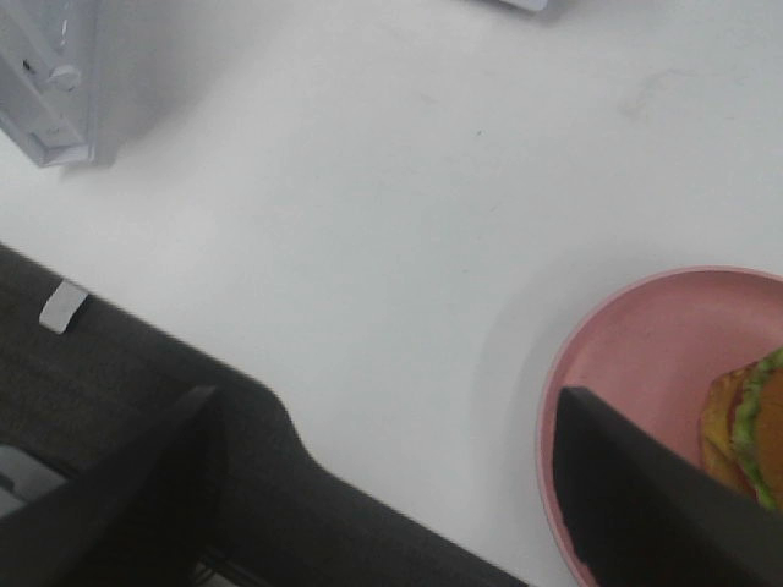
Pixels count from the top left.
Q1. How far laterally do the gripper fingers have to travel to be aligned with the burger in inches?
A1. 6.4 inches to the right

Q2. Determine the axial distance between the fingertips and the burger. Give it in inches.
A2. 5.3 inches

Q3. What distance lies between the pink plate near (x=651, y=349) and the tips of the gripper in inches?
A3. 10.6 inches

